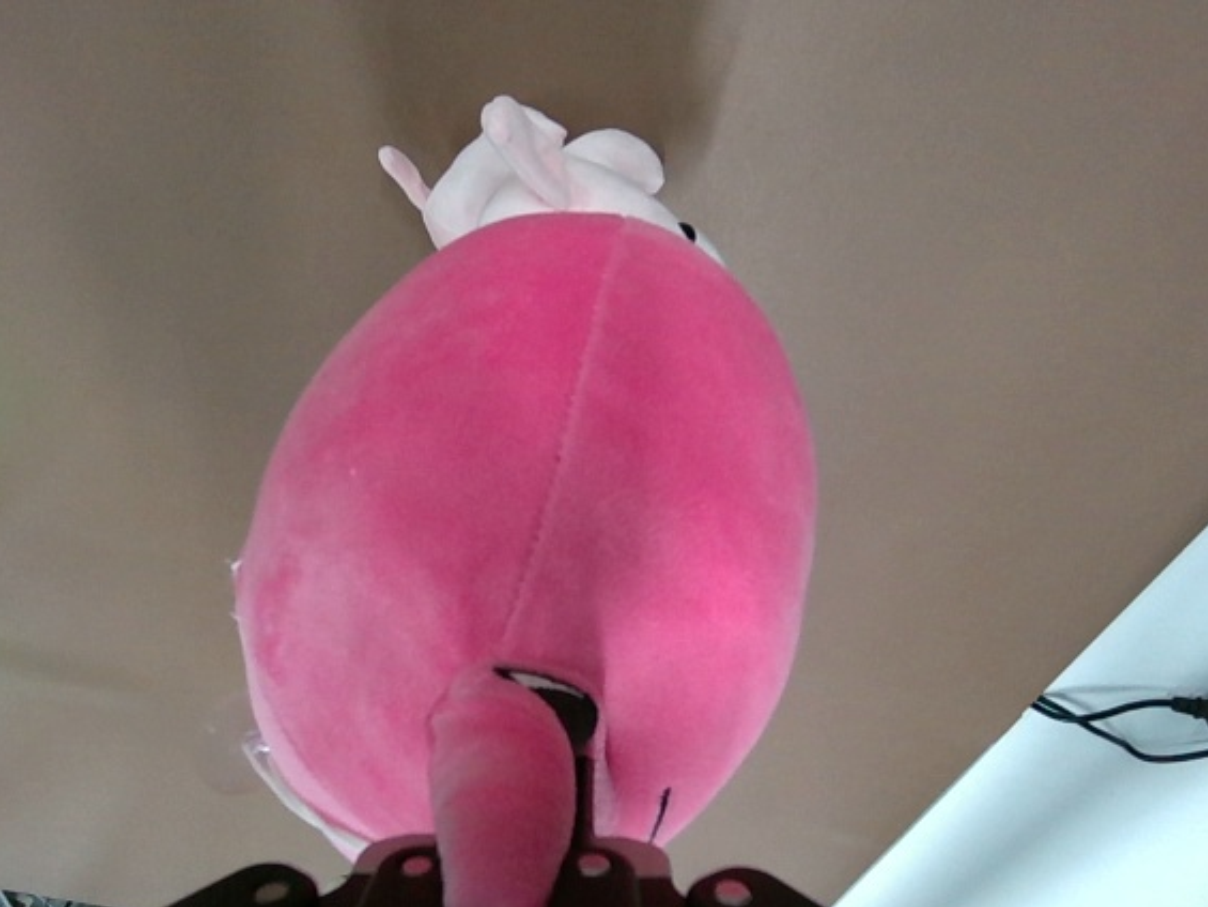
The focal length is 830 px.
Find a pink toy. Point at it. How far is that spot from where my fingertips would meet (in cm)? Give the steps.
Where the fingertips would meet: at (525, 836), depth ≈ 16.4 cm
Pink toy: at (539, 471), depth ≈ 17.8 cm
Ahead = object depth - fingertip depth = 17.8 - 16.4 = 1.4 cm
Right of the fingertips ≈ 0.2 cm
Down from the fingertips ≈ -7.3 cm
Distance = √(ahead² + right² + down²) = √(1.4² + 0.2² + (-7.3)²) = 7.4 cm
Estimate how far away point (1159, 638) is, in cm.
64.0
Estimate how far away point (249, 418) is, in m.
0.563
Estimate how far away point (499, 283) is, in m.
0.199
